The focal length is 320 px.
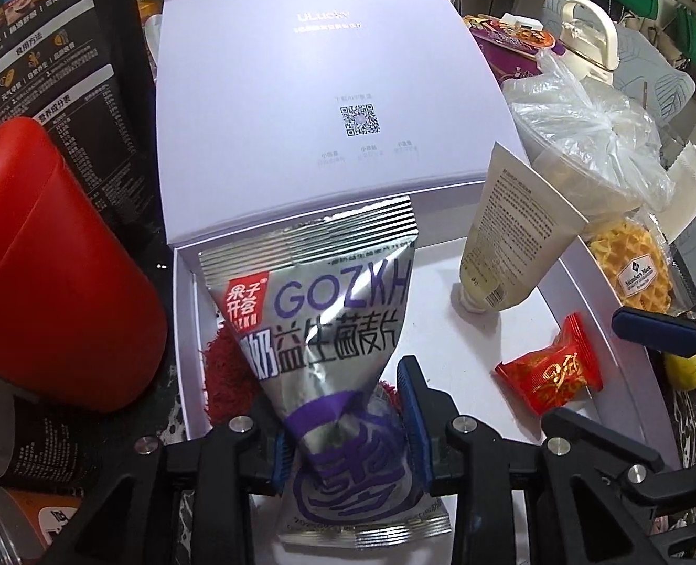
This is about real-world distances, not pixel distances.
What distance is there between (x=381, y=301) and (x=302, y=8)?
0.671ft

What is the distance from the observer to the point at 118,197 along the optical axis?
0.547ft

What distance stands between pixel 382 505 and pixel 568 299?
0.565 ft

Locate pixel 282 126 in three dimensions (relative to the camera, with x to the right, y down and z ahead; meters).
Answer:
(-0.034, -0.081, 0.152)

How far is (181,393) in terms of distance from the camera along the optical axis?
108mm

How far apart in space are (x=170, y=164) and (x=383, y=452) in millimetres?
161

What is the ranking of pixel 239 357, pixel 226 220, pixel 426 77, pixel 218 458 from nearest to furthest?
pixel 218 458 → pixel 239 357 → pixel 226 220 → pixel 426 77

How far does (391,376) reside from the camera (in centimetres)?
17.0

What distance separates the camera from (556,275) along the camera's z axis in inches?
7.11

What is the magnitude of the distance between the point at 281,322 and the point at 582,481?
8.5 centimetres

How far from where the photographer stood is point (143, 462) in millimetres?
58

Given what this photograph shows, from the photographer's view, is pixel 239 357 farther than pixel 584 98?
No

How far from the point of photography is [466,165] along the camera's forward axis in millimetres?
169

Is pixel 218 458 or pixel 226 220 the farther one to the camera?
pixel 226 220

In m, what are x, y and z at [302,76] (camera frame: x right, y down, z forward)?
(-0.026, -0.116, 0.154)

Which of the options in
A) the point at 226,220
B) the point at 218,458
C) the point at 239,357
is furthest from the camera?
the point at 226,220

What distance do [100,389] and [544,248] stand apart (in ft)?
0.743

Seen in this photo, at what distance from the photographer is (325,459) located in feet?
0.229

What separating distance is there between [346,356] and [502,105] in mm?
200

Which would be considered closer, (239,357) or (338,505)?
(338,505)

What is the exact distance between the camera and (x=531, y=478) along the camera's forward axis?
6.2 centimetres

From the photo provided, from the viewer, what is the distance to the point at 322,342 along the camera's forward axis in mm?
77

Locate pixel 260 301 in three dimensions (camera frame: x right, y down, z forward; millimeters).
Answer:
(-23, 5, 82)
